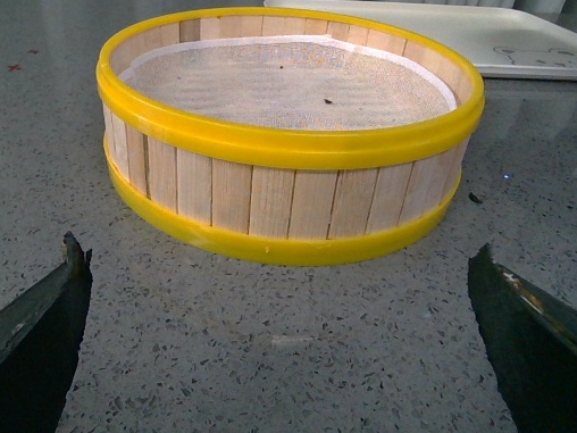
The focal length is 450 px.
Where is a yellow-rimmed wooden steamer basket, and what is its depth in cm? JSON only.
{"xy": [241, 191], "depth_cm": 19.3}
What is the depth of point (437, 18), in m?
0.653
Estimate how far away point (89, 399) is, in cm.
15.1
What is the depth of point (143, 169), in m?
0.216
